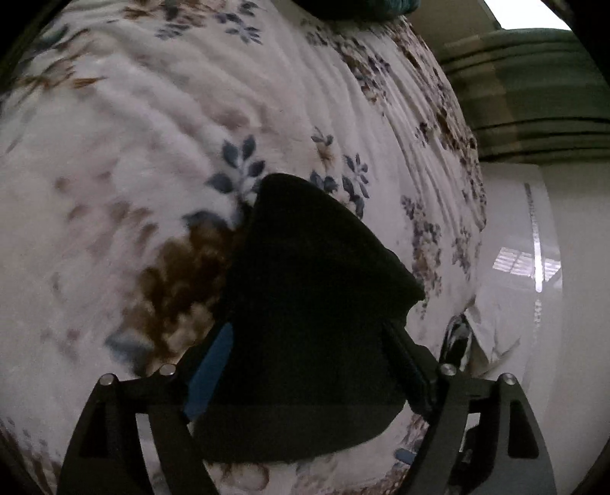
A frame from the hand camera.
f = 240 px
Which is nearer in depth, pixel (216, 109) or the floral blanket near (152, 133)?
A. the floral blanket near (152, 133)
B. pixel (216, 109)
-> A
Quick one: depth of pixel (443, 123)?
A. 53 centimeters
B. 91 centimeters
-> A
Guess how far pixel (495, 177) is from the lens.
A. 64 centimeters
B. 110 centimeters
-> B
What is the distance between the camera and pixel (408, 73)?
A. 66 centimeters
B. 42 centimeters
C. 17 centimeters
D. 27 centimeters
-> B
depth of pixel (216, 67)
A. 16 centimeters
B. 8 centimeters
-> A
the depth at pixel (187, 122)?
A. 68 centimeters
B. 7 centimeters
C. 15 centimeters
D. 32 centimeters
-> C
